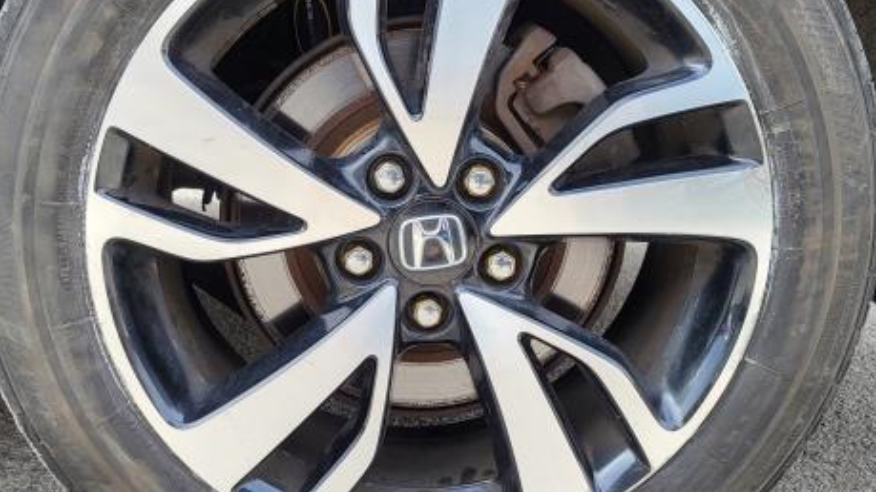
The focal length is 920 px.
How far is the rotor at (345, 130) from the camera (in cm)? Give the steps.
Edges: (235, 262), (643, 262)
Physical span ≈ 32.5 cm
Span in the image = 643 − 235 = 408 px
Depth = focal length × physical span / span in the image = 920 × 32.5 / 408 = 73.3 cm
